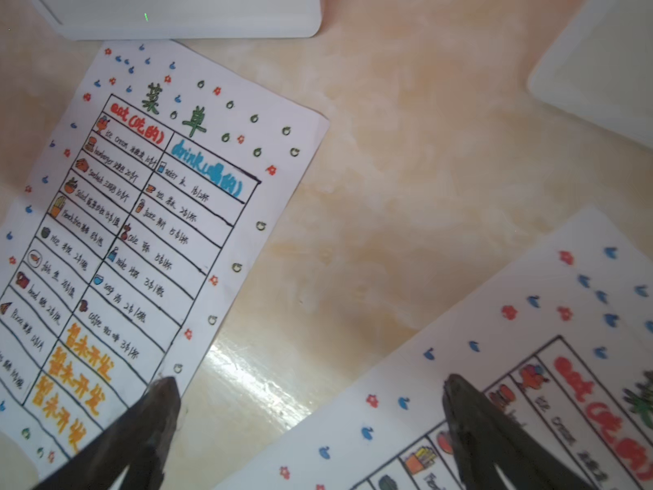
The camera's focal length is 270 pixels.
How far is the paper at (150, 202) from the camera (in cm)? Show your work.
Actual size ~ 29.5 cm
Edge pixels: (16, 442), (226, 69)
Apparent size = sqrt((226 - 16)**2 + (442 - 69)**2) = 428 px
Distance from the camera = focal length * actual size / apparent size = 270 * 29.5 / 428 = 18.6 cm
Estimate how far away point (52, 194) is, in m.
0.22
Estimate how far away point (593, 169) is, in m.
0.15
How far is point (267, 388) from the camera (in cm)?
16.8
